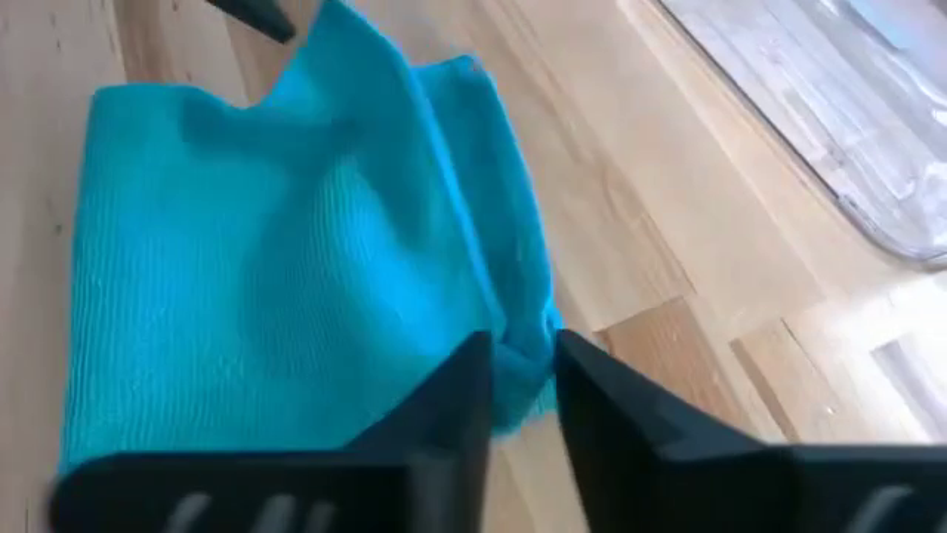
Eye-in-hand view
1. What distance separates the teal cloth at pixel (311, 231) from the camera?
0.165 metres
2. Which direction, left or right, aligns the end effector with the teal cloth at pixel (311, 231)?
Left
